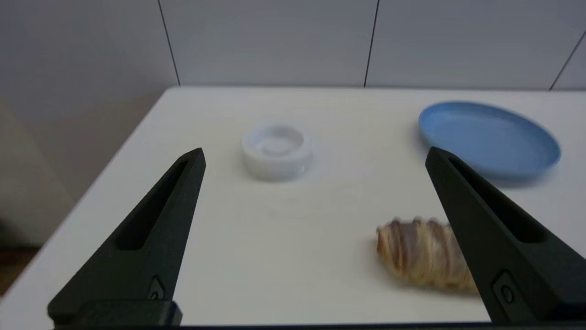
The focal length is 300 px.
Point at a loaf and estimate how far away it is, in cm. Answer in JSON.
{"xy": [419, 252], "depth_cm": 27.5}
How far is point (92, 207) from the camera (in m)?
0.369
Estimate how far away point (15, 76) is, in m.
0.626
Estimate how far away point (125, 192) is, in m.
0.390
